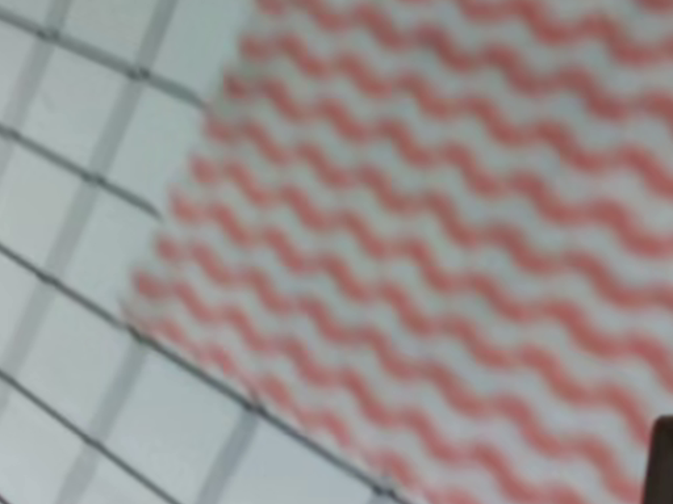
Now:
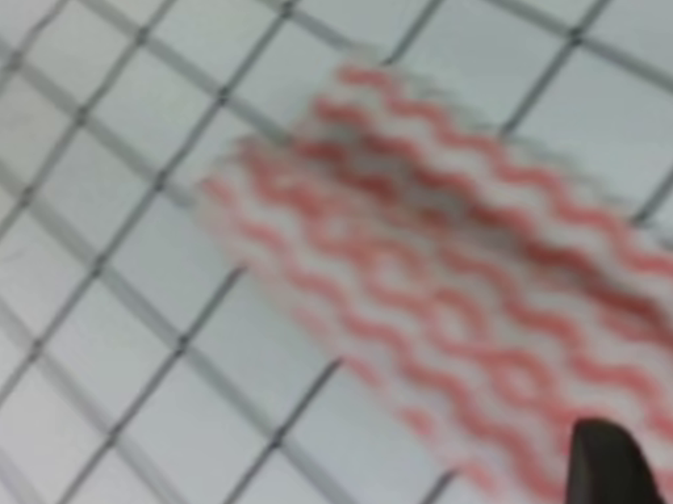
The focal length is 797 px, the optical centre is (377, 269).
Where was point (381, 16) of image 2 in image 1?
out of view
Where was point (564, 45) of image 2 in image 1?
out of view
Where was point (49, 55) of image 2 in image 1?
out of view
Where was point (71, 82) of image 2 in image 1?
out of view
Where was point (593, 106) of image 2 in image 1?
out of view
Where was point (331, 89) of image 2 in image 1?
out of view
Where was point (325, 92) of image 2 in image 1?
out of view
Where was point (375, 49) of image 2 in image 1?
out of view
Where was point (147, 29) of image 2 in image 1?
out of view
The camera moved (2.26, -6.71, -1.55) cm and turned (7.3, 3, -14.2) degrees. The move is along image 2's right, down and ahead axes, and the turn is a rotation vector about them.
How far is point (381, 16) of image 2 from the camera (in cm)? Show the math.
In image 1: out of view, so can't triangulate
Estimated depth ≈ 26.6 cm
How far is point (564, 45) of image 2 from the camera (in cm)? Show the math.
In image 1: out of view, so can't triangulate
Estimated depth ≈ 24.0 cm
